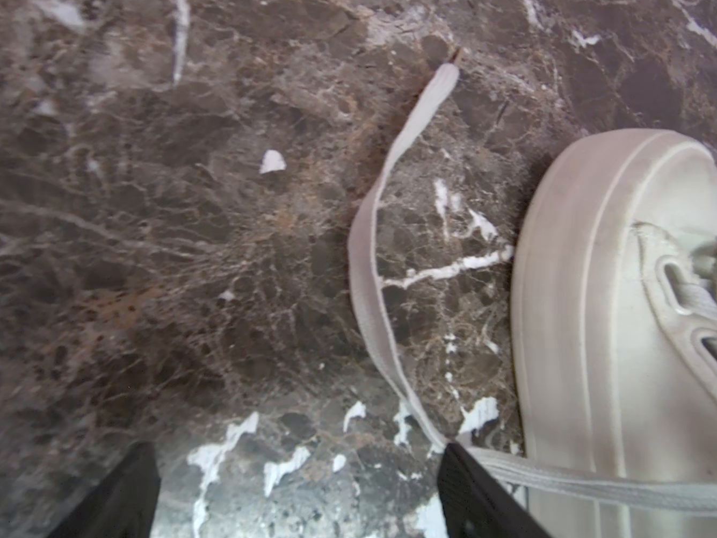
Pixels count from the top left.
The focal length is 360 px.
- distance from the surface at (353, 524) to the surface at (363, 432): 34 mm
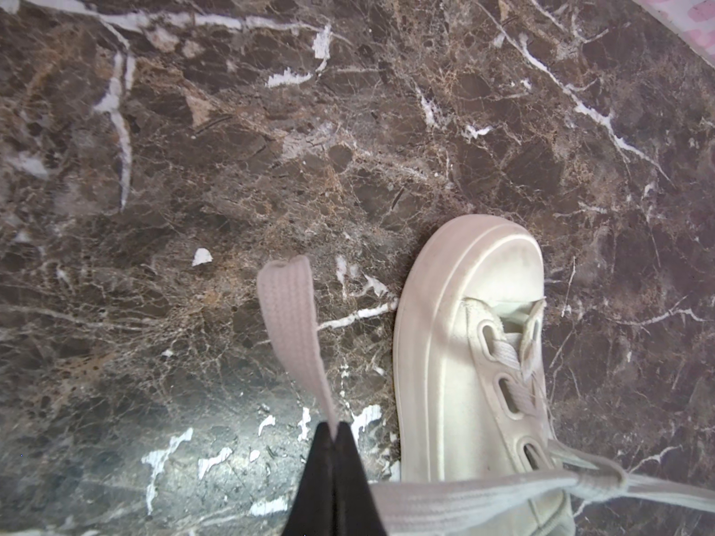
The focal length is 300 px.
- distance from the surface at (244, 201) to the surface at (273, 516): 184 mm
